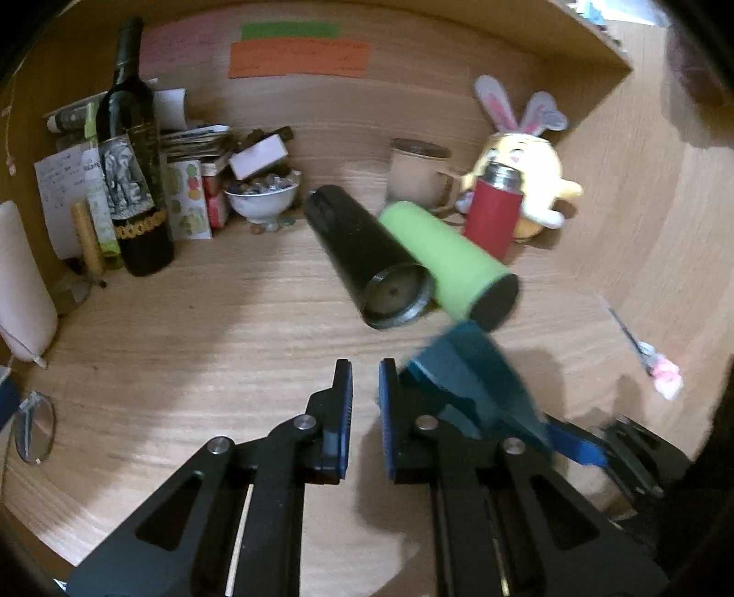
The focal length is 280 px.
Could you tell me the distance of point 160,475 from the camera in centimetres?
10.8

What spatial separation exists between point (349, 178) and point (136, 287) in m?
0.352

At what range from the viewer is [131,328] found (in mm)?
191

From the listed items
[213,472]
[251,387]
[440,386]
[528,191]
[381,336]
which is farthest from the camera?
[528,191]

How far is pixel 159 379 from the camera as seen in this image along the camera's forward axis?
161 mm

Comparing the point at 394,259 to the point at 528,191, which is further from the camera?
the point at 528,191

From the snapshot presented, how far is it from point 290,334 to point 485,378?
154mm

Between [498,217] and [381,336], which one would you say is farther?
[498,217]

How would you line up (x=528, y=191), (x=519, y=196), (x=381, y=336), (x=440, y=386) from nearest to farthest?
1. (x=440, y=386)
2. (x=381, y=336)
3. (x=519, y=196)
4. (x=528, y=191)

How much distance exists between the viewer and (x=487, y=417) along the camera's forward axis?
0.104m

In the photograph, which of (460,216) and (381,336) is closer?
(381,336)

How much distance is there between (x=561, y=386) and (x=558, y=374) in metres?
0.013

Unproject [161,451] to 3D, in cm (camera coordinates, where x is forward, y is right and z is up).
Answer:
(12.1, -12.8, -9.5)

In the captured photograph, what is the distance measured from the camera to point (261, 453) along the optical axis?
0.211 ft

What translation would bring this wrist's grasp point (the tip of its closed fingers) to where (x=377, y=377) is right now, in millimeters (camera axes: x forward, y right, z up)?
(63, 7, -21)

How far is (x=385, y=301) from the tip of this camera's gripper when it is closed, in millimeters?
98

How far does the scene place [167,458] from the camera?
119mm

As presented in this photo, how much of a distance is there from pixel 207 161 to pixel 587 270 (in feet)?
1.810

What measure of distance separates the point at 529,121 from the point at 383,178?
0.281 meters

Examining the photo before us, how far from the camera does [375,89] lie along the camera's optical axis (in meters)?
0.343

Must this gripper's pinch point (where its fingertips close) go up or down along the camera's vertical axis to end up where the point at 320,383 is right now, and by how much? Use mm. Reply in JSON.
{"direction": "down", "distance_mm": 23}

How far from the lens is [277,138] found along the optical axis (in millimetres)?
306

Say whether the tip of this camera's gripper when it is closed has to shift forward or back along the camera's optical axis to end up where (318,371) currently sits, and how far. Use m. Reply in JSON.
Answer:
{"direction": "forward", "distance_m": 0.061}

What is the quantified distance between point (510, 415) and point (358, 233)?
18.5cm

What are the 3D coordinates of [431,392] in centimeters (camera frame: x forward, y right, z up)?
(11.7, 2.9, -4.1)

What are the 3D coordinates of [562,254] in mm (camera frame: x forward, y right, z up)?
(389, 330, 74)

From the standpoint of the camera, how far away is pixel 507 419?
0.333ft
